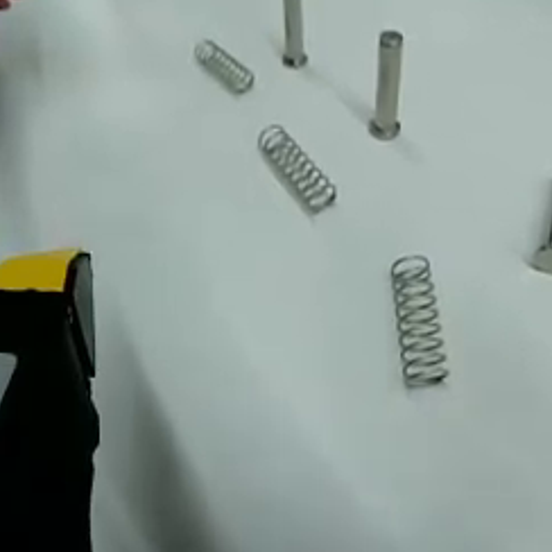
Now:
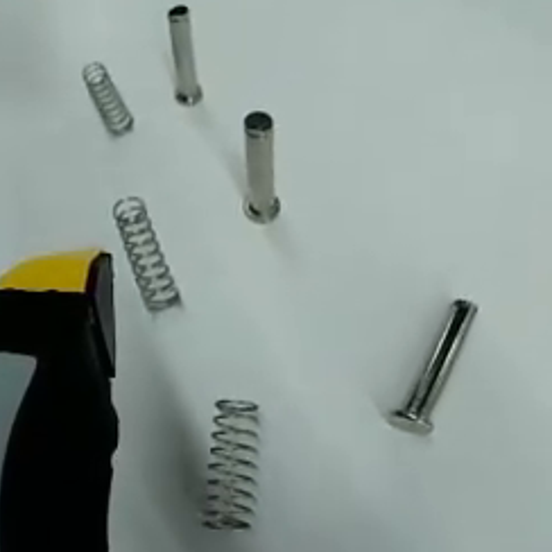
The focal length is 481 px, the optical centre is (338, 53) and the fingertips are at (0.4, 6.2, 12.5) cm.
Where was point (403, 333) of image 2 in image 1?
[523, 205]
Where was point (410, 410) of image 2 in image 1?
out of view
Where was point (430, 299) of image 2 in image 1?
[538, 176]
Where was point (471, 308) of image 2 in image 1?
out of view
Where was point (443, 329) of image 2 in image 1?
out of view
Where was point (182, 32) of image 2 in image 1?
[294, 1]
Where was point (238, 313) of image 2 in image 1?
[387, 203]
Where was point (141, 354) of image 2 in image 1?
[307, 247]
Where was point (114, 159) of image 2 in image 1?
[240, 112]
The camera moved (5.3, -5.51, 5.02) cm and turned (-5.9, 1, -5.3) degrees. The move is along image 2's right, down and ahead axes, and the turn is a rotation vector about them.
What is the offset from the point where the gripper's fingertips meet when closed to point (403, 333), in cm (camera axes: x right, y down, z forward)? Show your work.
In image 1: (523, 205)
Lens distortion: too large to triangulate
Estimated depth ≈ 16.7 cm
Right of the camera ≈ 2.6 cm
Down from the camera ≈ 11.2 cm
From the fingertips = (right, down, depth) - fingertips = (2.6, 11.2, 16.7) - (0.4, 6.2, 12.5) = (2.2, 5.0, 4.2) cm
Would closing now pinch that exact spot? no
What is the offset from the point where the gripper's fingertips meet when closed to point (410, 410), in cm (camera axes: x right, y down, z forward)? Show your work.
In image 1: out of view, so can't triangulate
Estimated depth ≈ 13.6 cm
Right of the camera ≈ 2.6 cm
Down from the camera ≈ 12.8 cm
From the fingertips = (right, down, depth) - fingertips = (2.6, 12.8, 13.6) - (0.4, 6.2, 12.5) = (2.2, 6.6, 1.1) cm
Would closing now pinch that exact spot? no
